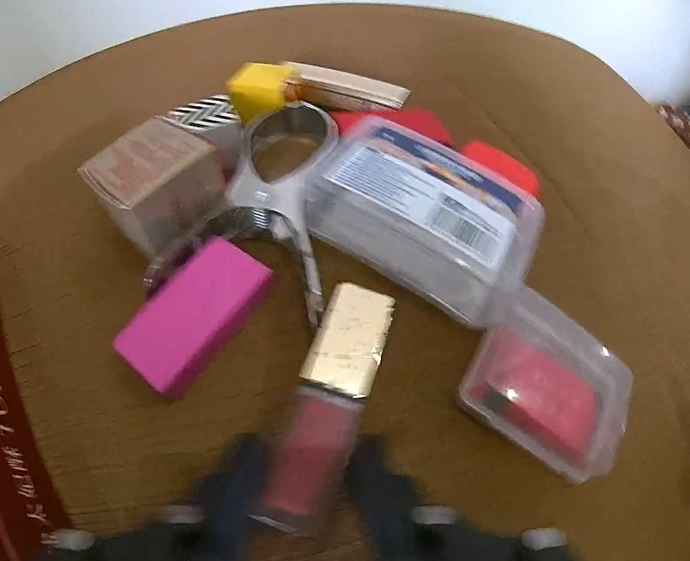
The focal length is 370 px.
Let me know the depth of the magenta block @ x=195, y=316. Answer in cm. -> 12.9
Work out how far the cardboard box @ x=152, y=177 is from the camera's viewpoint. Answer in cm. -> 12.7
Give the 3D distance separating the beige stick @ x=349, y=85 and the cardboard box @ x=152, y=177. Answer in cm. -> 13.2
How far is the beige stick @ x=349, y=85 from where the picture was taken? Answer in cm. -> 20.1
Depth to the yellow cube @ x=255, y=85, please. Answer in cm. -> 18.3
How much distance lies between pixel x=185, y=551 and the magenta block @ x=195, y=316, point to point? Answer in cm. -> 8.8
Is it pixel x=43, y=256 or pixel x=57, y=391 that's closer to the camera? -> pixel x=57, y=391
